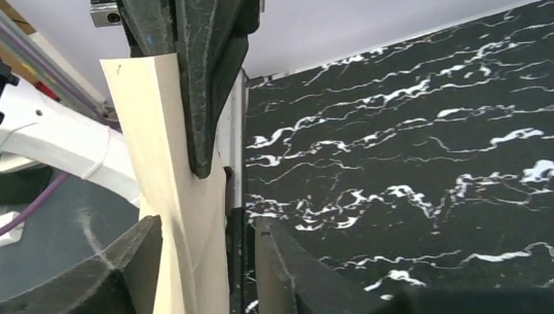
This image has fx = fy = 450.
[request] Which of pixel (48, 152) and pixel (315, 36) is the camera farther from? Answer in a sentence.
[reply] Pixel (315, 36) is the more distant one.
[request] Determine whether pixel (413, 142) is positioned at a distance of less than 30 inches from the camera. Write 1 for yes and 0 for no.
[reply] 1
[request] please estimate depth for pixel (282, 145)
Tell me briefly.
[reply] Depth: 26.3 inches.
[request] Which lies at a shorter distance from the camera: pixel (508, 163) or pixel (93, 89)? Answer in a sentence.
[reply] Pixel (508, 163) is closer.
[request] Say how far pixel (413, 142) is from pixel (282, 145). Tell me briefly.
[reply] About 7.2 inches.
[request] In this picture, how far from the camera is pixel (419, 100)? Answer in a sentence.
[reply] I'd estimate 24.7 inches.
